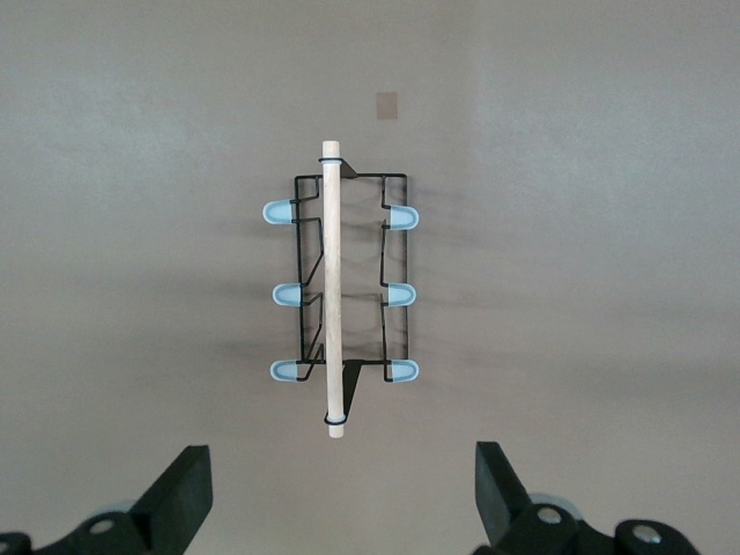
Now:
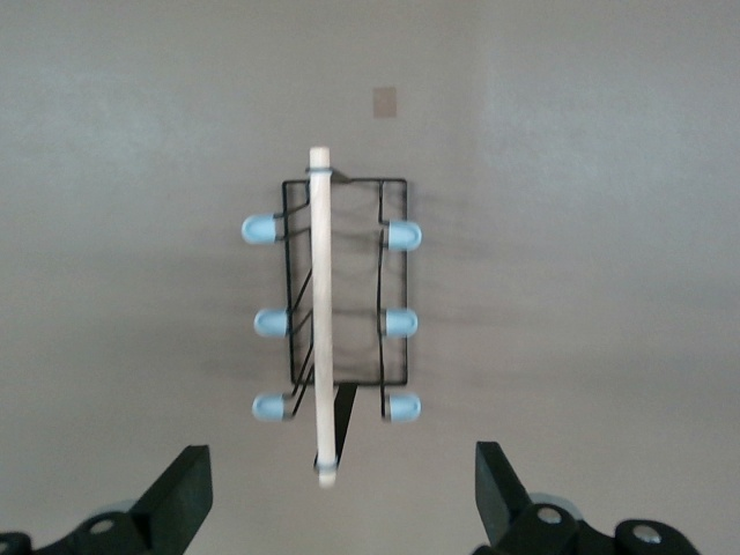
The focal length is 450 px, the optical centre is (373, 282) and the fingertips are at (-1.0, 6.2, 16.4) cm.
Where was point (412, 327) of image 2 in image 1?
[411, 299]
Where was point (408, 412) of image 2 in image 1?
[408, 375]
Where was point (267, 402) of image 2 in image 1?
[283, 367]
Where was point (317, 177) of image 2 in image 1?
[329, 165]
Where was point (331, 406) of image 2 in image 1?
[340, 367]
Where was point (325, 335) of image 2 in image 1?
[335, 302]
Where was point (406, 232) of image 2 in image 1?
[405, 215]
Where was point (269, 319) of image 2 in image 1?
[286, 291]
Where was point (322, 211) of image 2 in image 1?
[333, 193]
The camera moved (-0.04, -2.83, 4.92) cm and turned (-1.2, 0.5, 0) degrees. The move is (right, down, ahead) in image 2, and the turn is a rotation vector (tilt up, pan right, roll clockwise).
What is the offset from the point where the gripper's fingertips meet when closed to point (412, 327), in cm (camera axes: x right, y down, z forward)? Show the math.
In image 1: (411, 299)
Lens distortion: small
With the camera's turn undone = (411, 299) rotated by (1.2, -0.5, 0) degrees = (407, 290)
Parallax in y = 290 - 327 = -37 px
Pixels from centre = 290 - 282 = 8 px
Depth = (focal length × move down - pixels from centre × move ahead) / parallax = (450 × (-2.83) - 8 × 4.92) / (-37) = (-1273.5 - 39.36) / (-37) = -1312.86 / (-37) = 35.5 cm
Right of the camera = (x - centre x) × depth / focal length = (412 - 373) × 35.5 / 450 = 3.1 cm
Down from the camera = (y - centre y) × depth / focal length = (327 - 282) × 35.5 / 450 = 3.5 cm
Offset = (right, down, depth) - fingertips = (3.1, 3.5, 35.5) - (-1.0, 6.2, 16.4) = (4.1, -2.7, 19.1) cm
If I closed now, would that point be between the fingertips? no
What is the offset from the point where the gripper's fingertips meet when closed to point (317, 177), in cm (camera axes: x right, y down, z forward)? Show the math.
In image 1: (329, 165)
Lens distortion: small
With the camera's turn undone = (329, 165) rotated by (1.2, -0.5, 0) degrees = (325, 155)
Parallax in y = 155 - 177 = -22 px
Pixels from centre = 155 - 282 = -127 px
Depth = (focal length × move down - pixels from centre × move ahead) / parallax = (450 × (-2.83) - (-127) × 4.92) / (-22) = (-1273.5 - (-624.84)) / (-22) = -648.66 / (-22) = 29.5 cm
Right of the camera = (x - centre x) × depth / focal length = (317 - 373) × 29.5 / 450 = -3.7 cm
Down from the camera = (y - centre y) × depth / focal length = (177 - 282) × 29.5 / 450 = -6.9 cm
Offset = (right, down, depth) - fingertips = (-3.7, -6.9, 29.5) - (-1.0, 6.2, 16.4) = (-2.7, -13.1, 13.1) cm
If I closed now, would that point be between the fingertips? no
